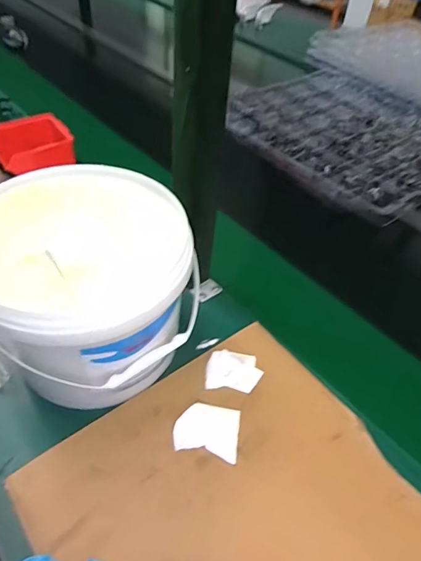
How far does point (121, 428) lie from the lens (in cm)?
45.2

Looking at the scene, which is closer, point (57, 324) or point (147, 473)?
point (57, 324)

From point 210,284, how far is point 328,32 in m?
1.19

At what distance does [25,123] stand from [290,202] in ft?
1.82

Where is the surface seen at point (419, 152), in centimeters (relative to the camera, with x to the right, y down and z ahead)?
(46.8, -28.5, 94.5)

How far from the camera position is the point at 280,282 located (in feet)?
2.15

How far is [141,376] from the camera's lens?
0.46 metres

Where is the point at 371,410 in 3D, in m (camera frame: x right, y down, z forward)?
(0.244, 0.199, 0.617)

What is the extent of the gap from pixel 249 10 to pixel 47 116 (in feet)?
3.78

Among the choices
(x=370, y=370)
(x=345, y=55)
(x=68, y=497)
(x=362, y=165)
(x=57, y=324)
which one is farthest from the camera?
(x=345, y=55)

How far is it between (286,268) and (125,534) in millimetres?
429

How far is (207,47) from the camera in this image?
0.39 meters

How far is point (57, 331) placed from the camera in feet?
1.18

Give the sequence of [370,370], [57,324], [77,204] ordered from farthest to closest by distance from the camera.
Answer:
[370,370]
[77,204]
[57,324]

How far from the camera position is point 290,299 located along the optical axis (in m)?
0.66

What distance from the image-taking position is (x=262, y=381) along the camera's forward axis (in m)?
0.51

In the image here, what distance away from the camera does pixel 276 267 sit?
65.3 centimetres

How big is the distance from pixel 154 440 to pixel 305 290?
0.34m

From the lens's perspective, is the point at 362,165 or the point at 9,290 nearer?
the point at 9,290

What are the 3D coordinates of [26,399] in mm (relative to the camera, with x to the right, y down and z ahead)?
(-220, 143, 480)

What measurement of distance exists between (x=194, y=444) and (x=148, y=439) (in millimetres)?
52

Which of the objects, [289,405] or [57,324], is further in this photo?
[289,405]

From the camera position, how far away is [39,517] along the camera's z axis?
1.253 ft
